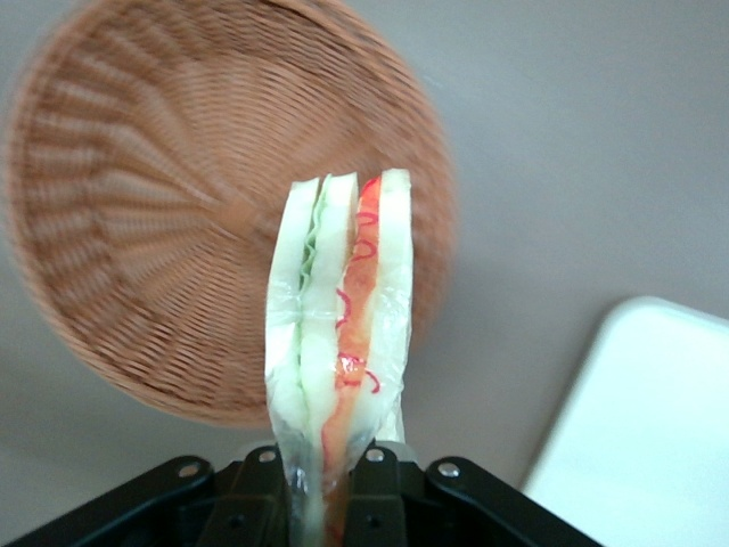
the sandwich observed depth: 142 millimeters
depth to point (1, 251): 350 millimeters
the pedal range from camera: no pedal visible
